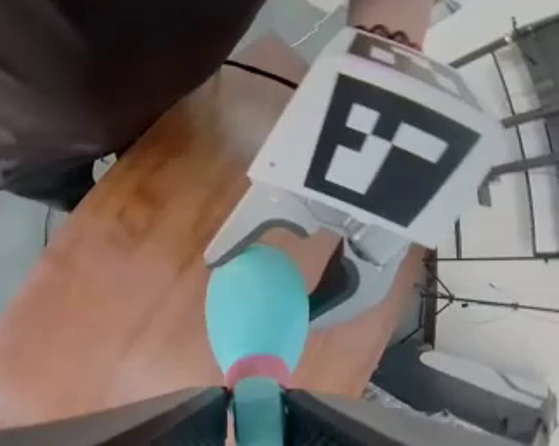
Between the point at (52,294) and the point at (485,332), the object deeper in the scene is the point at (485,332).
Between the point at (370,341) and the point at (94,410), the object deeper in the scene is the point at (370,341).
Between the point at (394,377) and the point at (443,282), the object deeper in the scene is the point at (443,282).
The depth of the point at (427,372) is 1162 mm.
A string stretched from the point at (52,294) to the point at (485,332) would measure 1800 mm.
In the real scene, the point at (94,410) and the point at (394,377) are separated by 1367 mm, point to point.
